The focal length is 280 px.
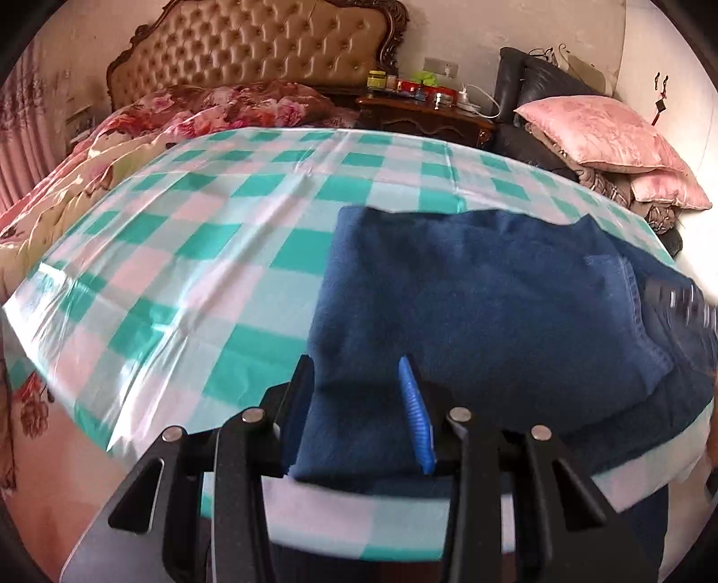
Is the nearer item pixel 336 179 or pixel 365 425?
pixel 365 425

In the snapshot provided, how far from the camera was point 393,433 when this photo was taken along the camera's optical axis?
0.126m

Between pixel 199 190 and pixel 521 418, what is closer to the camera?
pixel 521 418

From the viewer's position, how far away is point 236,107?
0.716 metres

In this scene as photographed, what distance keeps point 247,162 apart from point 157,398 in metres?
0.368

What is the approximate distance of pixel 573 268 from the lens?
0.219m

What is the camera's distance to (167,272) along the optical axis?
204 mm

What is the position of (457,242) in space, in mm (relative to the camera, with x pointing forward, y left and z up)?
(221, -83, 44)

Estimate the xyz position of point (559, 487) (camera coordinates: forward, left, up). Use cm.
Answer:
(4.6, -5.4, -5.2)

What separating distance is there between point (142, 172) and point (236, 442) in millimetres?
564

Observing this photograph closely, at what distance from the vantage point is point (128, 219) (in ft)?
0.851

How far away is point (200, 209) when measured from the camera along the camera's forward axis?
10.89 inches

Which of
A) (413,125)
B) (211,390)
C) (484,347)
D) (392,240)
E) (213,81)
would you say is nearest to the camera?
(211,390)

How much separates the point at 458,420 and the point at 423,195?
0.283 metres

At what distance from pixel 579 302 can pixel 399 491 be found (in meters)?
0.216

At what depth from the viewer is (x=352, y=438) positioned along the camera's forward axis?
0.410 ft

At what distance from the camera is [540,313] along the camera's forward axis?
0.182 meters

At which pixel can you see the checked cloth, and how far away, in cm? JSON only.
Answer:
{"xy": [216, 233], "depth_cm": 24.4}
